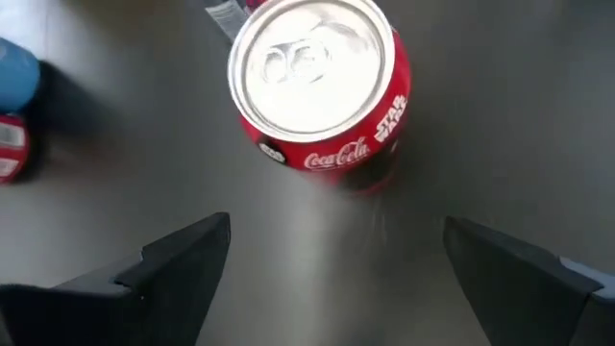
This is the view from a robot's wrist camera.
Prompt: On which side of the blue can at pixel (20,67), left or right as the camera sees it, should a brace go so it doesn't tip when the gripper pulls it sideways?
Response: Right

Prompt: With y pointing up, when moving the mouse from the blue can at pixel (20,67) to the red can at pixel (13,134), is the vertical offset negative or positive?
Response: Negative

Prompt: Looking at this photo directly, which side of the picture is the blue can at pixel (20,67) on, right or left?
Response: Left

